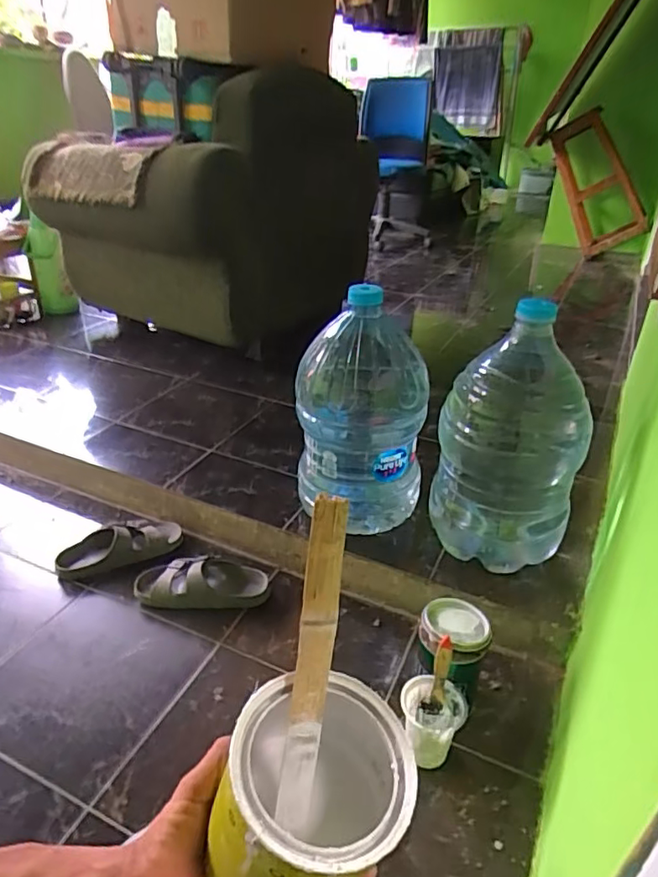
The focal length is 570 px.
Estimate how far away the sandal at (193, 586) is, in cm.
108.4
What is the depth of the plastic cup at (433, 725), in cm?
82.1
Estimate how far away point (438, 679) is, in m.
0.80
